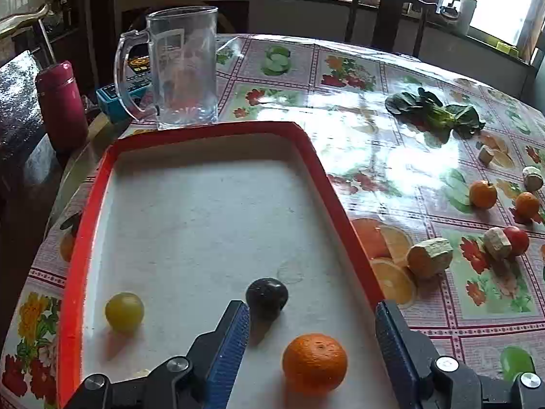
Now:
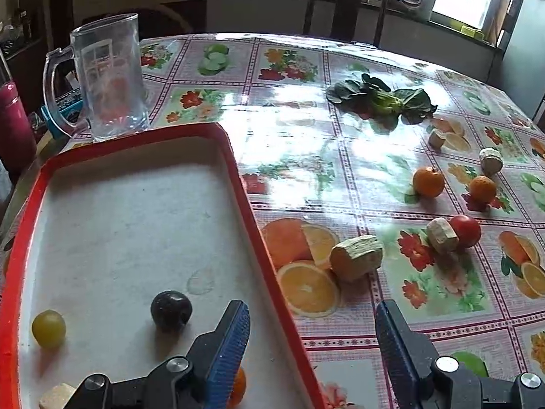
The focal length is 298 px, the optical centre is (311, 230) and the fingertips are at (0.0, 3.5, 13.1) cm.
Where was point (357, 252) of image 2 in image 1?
[434, 252]
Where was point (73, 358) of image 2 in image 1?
[147, 343]
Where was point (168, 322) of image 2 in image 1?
[267, 309]
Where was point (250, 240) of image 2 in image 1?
[339, 236]
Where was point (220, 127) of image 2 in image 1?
[298, 127]
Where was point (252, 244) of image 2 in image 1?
[341, 239]
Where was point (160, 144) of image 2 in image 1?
[234, 137]
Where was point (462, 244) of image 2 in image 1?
[514, 252]
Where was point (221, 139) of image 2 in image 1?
[300, 138]
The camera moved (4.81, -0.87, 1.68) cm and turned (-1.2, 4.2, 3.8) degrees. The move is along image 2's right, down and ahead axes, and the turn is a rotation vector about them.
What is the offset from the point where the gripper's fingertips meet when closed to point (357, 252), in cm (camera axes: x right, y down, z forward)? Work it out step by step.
Match in image 1: (434, 252)
Lens distortion: too large to triangulate
Estimated depth ~ 20.9 cm
Right of the camera = (x - centre x) * depth / focal length = (357 - 311) * 20.9 / 298 = 3.2 cm
Down from the camera = (y - centre y) * depth / focal length = (252 - 230) * 20.9 / 298 = 1.5 cm
Offset = (right, down, depth) - fingertips = (3.2, 1.5, 20.9) - (0.0, 3.5, 13.1) = (3.2, -2.0, 7.8) cm
Between the fingers? no
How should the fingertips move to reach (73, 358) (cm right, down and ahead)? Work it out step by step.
Match in image 1: (147, 343)
Lens distortion: too large to triangulate
Estimated depth ~ 13.9 cm
Right of the camera ~ -16.1 cm
Down from the camera ~ 8.7 cm
Offset = (right, down, depth) - fingertips = (-16.1, 8.7, 13.9) - (0.0, 3.5, 13.1) = (-16.1, 5.2, 0.8) cm
Between the fingers? no
